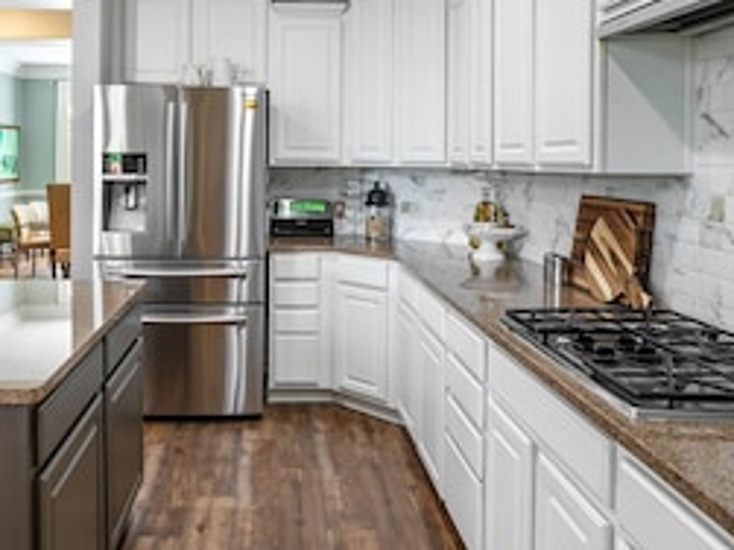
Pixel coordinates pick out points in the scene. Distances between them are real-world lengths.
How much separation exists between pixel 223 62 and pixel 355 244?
1277mm

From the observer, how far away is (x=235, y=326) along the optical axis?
13.8 ft

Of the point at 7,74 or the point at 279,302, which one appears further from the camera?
the point at 7,74

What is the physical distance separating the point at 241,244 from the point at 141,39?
4.43 feet

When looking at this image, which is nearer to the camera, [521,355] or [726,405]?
[726,405]

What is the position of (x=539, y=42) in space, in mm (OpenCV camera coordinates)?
(593, -830, 2842)

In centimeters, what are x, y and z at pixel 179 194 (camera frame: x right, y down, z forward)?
(-99, -43, 409)

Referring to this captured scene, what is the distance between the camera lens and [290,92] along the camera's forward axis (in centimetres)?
456

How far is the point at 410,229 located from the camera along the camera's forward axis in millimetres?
4832

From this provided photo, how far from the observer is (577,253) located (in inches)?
122

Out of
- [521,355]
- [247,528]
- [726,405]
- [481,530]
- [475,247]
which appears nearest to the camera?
[726,405]

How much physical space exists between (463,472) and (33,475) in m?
1.50

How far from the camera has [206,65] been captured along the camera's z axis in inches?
175

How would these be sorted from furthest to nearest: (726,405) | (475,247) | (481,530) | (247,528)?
(475,247) > (247,528) > (481,530) > (726,405)

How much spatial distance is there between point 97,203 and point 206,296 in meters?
0.75

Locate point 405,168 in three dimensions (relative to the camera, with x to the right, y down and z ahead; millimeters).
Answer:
(194, -634, 4651)

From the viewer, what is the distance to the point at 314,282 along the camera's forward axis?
174 inches

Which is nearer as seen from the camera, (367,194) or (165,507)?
(165,507)

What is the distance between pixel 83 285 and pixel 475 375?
144cm

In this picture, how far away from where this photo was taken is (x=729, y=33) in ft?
7.31

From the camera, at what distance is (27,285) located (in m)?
2.84

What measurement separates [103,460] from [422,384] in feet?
4.92

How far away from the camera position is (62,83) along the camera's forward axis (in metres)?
10.3
